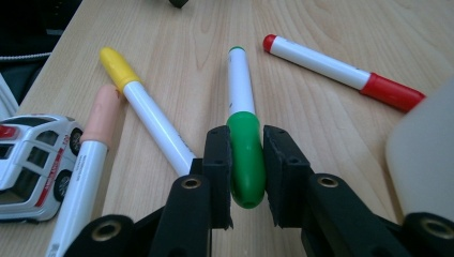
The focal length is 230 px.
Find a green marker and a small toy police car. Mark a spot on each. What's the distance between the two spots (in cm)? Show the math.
Green marker: at (243, 123), depth ≈ 11.6 cm
Small toy police car: at (40, 136), depth ≈ 11.7 cm
Difference in the image plane ≈ 10.3 cm
Depth difference = 11.7 - 11.6 = 0.1 cm
Distance = sqrt(difference in the image plane^2 + depth difference^2) = sqrt(10.3^2 + 0.1^2) = 10.3 cm
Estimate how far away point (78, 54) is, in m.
0.19
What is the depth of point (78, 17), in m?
0.22
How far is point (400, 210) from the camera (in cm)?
14.1
